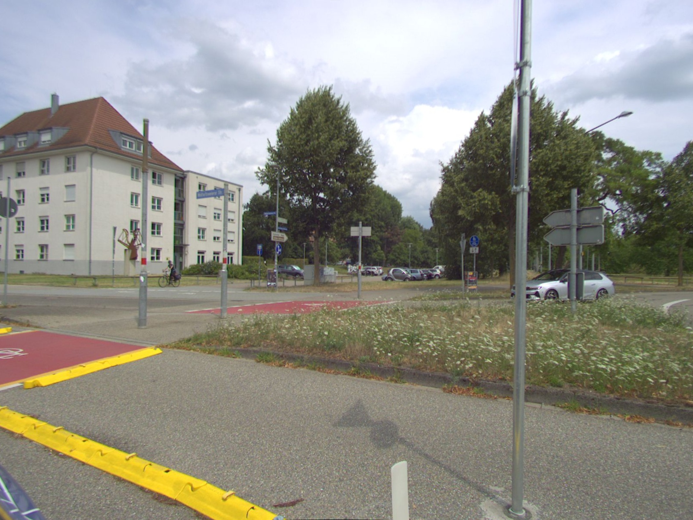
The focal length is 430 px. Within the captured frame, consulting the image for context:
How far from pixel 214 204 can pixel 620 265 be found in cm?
7095

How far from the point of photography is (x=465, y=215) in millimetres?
24666

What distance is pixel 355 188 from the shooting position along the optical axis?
25444 millimetres

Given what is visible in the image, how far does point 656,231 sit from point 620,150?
7.83 meters

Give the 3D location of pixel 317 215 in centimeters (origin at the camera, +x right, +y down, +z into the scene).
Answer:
(-179, -262, 2624)

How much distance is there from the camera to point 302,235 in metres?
27.4

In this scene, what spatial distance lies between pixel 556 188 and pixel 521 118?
21930 millimetres

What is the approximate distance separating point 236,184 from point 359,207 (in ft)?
124

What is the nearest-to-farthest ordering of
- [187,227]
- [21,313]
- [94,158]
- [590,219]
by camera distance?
[21,313], [590,219], [94,158], [187,227]

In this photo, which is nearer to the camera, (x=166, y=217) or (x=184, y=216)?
(x=166, y=217)

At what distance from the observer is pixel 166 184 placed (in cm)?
4790

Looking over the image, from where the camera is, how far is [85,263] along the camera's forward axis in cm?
3900

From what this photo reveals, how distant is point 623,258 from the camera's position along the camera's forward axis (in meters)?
77.4

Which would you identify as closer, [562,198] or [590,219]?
[590,219]

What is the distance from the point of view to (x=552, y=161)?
826 inches

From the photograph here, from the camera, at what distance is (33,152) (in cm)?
4107

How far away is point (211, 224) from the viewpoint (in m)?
54.8

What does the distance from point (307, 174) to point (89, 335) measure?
67.7ft

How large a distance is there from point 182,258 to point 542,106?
53035 mm

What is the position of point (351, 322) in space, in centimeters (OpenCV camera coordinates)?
(8, 123, 873)

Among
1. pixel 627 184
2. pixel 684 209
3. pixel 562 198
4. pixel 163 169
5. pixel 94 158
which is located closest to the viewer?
pixel 562 198

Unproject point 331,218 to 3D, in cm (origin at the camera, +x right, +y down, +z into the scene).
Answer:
(-97, -248, 2631)

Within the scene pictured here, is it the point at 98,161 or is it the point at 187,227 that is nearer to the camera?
the point at 98,161
